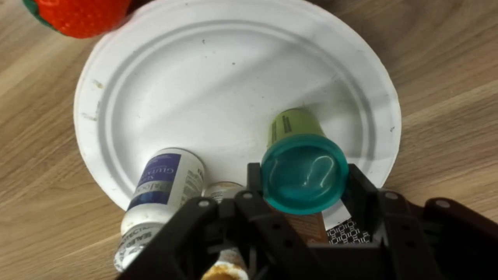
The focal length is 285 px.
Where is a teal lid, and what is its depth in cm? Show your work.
Location: (305, 173)
Edges: (305, 134), (305, 214)
Size in pixels = 214 - 134 = 80 px
Physical size: about 4.6 cm
Distance from the camera = focal length * physical size / size in pixels = 285 * 4.6 / 80 = 16.4 cm
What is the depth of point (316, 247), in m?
0.097
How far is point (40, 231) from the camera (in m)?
0.290
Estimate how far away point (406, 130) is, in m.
0.208
